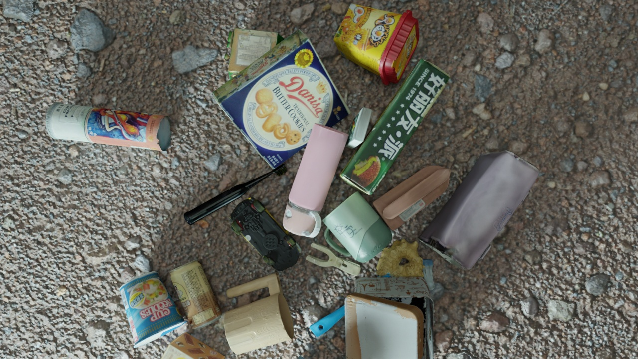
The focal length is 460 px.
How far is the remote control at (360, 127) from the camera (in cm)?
79.9
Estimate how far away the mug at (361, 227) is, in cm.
82.3
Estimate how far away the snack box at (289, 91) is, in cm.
79.8
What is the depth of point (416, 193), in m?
0.786
